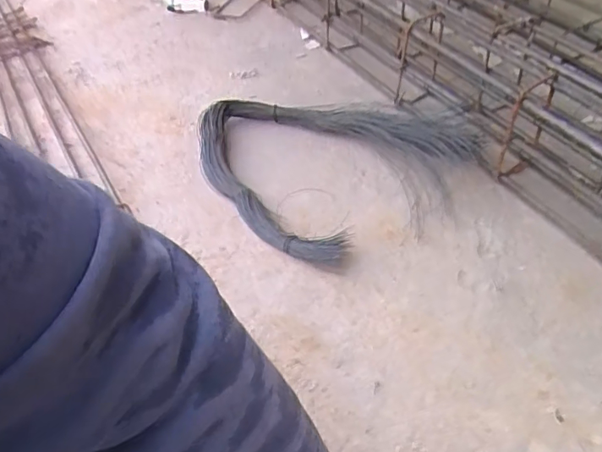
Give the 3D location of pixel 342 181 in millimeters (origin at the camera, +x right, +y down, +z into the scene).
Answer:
(63, -68, 787)

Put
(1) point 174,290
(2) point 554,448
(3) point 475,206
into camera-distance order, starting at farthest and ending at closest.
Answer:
(3) point 475,206 > (2) point 554,448 > (1) point 174,290

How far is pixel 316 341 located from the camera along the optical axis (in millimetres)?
599

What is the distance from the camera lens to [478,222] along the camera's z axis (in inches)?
27.94

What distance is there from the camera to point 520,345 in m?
0.578

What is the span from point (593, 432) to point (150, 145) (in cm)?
75.1

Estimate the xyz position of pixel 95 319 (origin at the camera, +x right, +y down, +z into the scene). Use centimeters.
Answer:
(-8.1, 3.7, 20.1)

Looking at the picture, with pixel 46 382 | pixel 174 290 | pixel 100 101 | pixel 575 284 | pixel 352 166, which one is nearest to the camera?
pixel 46 382

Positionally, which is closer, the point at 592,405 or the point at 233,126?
the point at 592,405

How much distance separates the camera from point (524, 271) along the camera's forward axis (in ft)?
2.133

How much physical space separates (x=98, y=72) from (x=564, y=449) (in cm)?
104.6

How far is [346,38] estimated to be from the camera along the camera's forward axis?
3.416 ft

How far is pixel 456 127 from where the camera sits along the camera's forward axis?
0.785m

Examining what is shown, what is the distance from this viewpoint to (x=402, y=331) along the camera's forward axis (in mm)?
604

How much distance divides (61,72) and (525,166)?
0.921m

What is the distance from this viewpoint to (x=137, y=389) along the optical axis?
216 millimetres

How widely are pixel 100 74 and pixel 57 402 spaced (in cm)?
102.0

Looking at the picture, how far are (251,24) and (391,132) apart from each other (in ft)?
1.838

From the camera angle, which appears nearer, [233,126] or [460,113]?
[460,113]

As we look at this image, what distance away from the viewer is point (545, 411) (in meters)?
0.528

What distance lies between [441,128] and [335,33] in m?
0.366

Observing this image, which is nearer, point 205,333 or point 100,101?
point 205,333

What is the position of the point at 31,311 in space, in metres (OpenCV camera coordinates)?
(-0.095, 0.030, 0.181)
